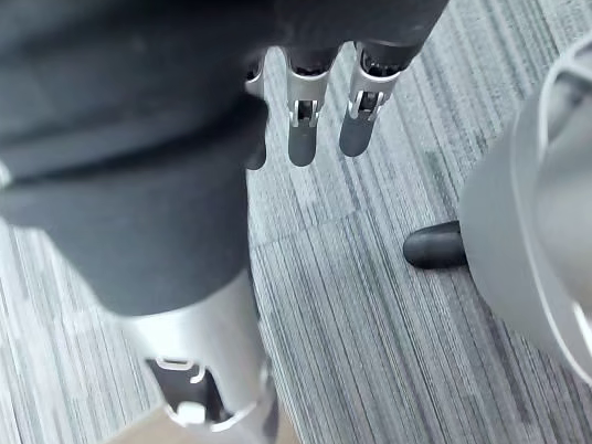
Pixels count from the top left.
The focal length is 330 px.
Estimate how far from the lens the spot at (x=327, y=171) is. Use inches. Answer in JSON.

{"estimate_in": 24.9}

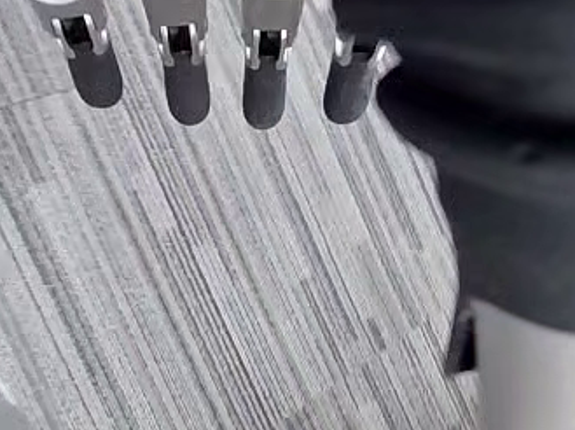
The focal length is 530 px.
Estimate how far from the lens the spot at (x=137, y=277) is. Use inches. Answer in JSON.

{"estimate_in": 22.9}

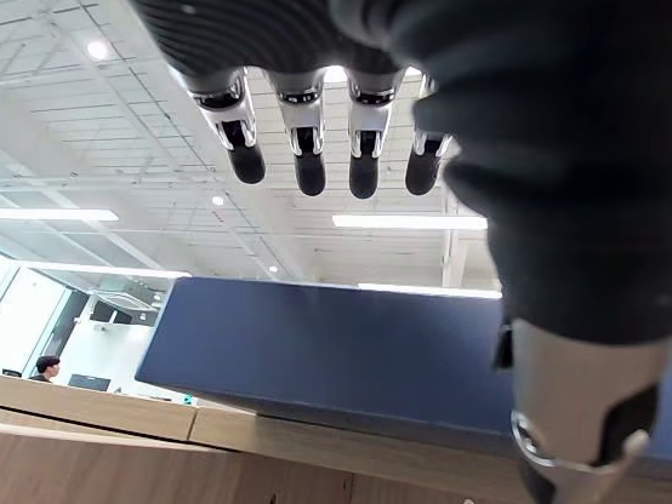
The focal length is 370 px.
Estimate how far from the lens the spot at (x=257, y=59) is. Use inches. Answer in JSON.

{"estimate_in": 3.0}

